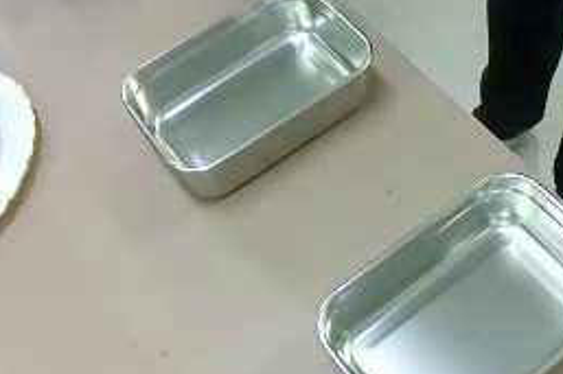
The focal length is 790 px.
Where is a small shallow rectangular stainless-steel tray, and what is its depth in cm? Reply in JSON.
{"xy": [248, 90], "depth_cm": 67.0}
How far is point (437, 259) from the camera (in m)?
0.55
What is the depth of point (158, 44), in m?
0.71
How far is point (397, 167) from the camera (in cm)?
61.9
